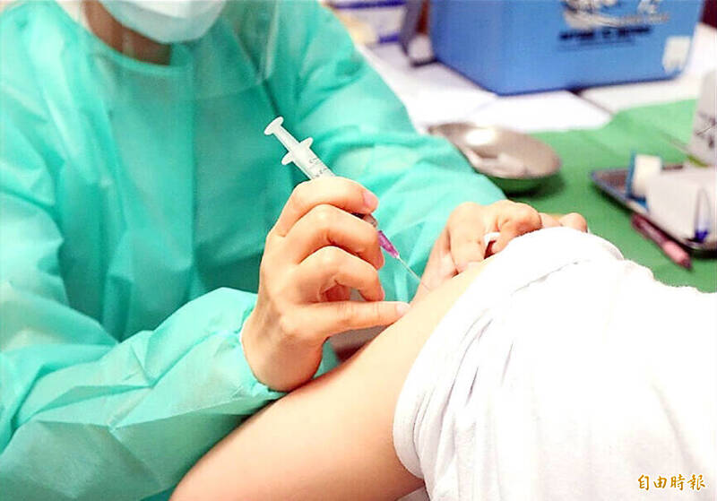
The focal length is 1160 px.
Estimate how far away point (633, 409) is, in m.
0.497
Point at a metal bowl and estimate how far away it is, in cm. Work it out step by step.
Location: (502, 154)
Opposite edges: (430, 126), (553, 174)
Apparent span = √((553 - 430)² + (174 - 126)²) = 132 px
Physical span ≈ 11.1 cm
Distance from the camera = focal length · physical span / apparent span = 1160 · 11.1 / 132 = 97.5 cm
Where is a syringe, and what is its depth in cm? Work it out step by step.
Location: (323, 170)
Opposite edges: (271, 124), (419, 283)
Apparent span = √((419 - 271)² + (283 - 124)²) = 217 px
Physical span ≈ 12.0 cm
Distance from the camera = focal length · physical span / apparent span = 1160 · 12.0 / 217 = 64.1 cm
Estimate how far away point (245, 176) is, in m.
0.780
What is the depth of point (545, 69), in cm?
114.5
